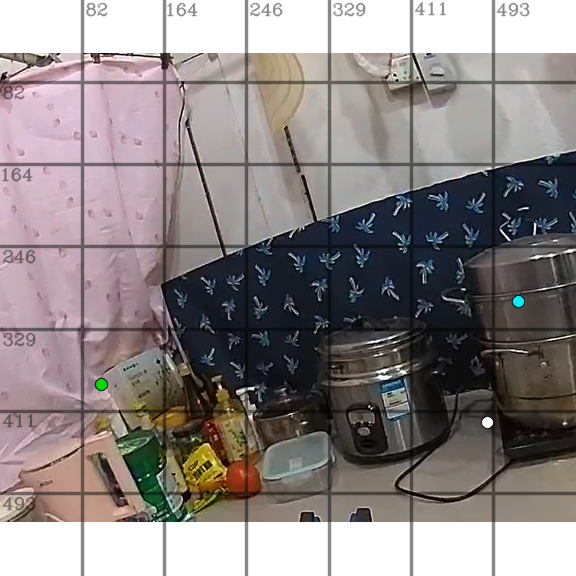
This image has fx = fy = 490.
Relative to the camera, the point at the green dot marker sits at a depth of 116.5 cm.
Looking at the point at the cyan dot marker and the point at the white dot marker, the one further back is the point at the white dot marker.
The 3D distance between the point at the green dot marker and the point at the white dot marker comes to 92.7 cm.
